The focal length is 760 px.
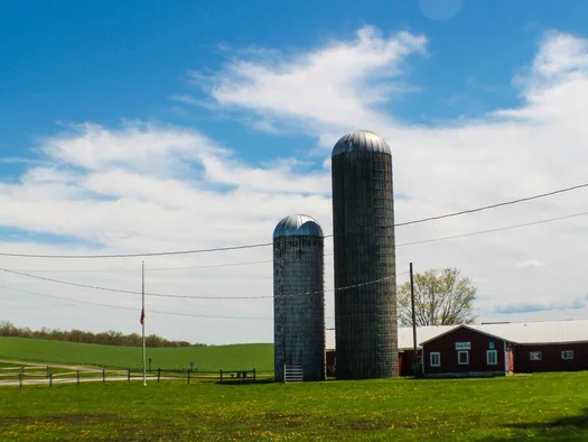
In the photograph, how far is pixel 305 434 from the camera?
2329 cm

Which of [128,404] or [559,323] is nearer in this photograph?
[128,404]

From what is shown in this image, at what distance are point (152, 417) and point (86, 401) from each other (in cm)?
1323

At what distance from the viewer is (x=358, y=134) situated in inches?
2538

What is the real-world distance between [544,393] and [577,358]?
35877 millimetres

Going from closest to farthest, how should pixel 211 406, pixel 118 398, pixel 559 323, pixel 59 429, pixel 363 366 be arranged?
pixel 59 429 → pixel 211 406 → pixel 118 398 → pixel 363 366 → pixel 559 323

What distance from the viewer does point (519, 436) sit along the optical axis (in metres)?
20.6

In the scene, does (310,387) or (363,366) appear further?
(363,366)

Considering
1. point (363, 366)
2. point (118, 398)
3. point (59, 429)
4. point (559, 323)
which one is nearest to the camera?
point (59, 429)

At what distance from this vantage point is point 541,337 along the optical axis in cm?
7152

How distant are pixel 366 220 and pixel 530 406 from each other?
33340mm

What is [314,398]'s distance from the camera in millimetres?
39206

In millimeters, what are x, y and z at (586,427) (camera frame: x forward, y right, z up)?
(22267, 8606, -6083)

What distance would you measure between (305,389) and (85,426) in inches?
888

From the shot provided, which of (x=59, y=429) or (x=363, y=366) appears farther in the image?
(x=363, y=366)

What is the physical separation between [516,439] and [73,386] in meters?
44.9

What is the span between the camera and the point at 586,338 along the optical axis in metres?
69.3

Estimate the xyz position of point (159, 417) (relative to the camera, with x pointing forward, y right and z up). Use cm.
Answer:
(3084, -546, -799)

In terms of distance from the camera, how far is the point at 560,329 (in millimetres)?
73882

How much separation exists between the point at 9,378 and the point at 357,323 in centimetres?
3795

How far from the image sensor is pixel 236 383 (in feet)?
204

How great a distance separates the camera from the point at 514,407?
29.7 meters

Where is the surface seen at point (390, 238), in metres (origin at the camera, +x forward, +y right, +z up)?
(62.63, 7.96, -1.44)
